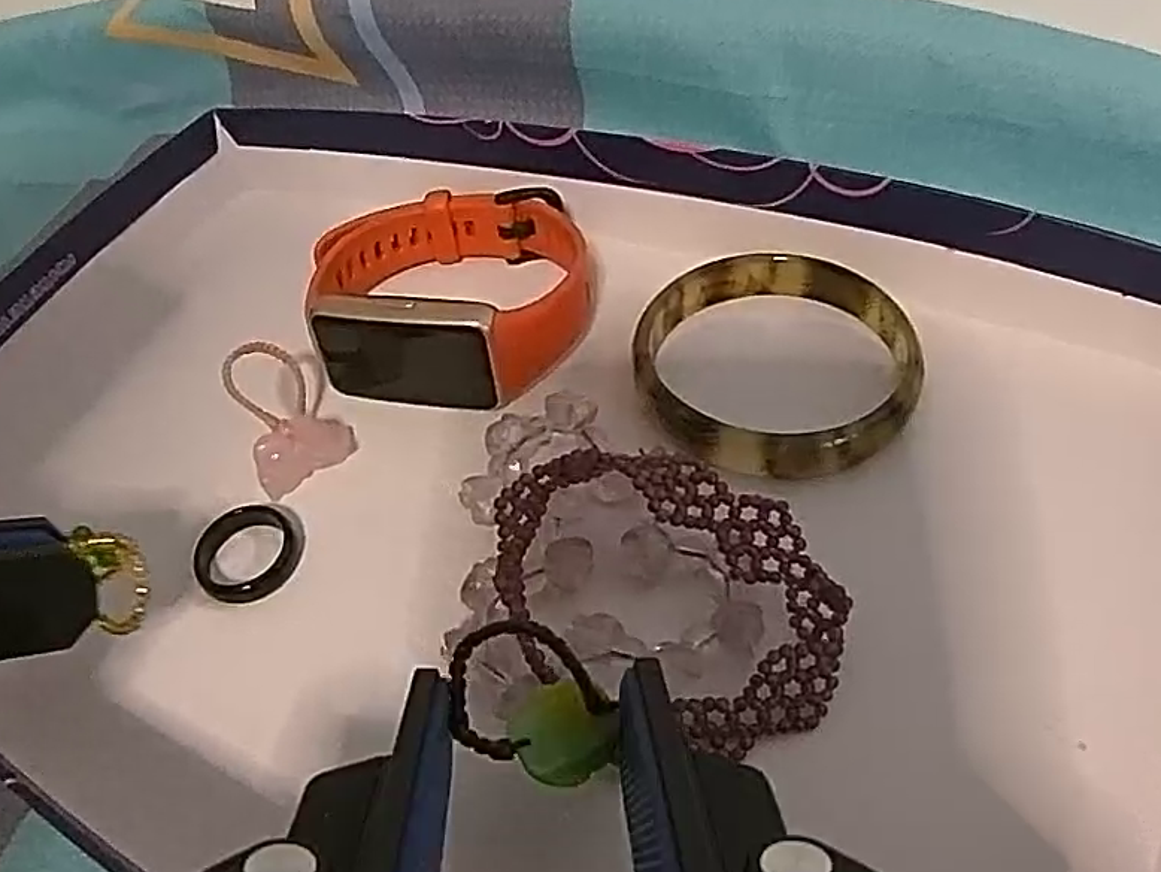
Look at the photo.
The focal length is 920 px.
1. Suppose the lens is sharp at the distance of the green pendant. Is the orange watch blurry from being behind the focus or in front of the focus?
A. in front of the focus
B. behind the focus
B.
2. If this image were mirrored left-to-right, would the green pendant then be to the right or left of the orange watch?
A. left
B. right
A.
3. From the camera's view, which side of the orange watch should I push, left or right, to slide it away from the green pendant?
A. right
B. left
A.
